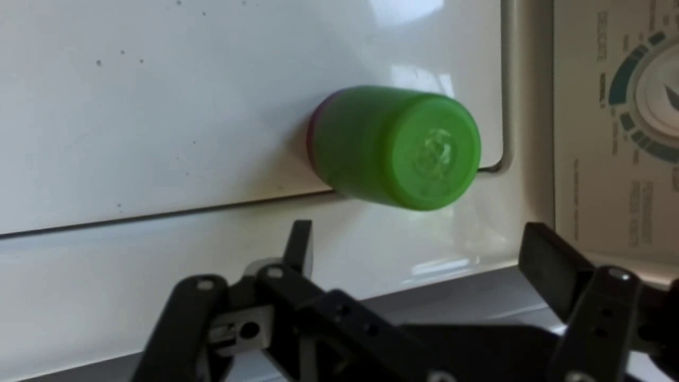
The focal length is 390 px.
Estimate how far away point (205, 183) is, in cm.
24.8
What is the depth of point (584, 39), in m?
0.277
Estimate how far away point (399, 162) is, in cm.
17.6
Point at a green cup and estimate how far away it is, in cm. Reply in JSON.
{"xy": [392, 146], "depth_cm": 17.4}
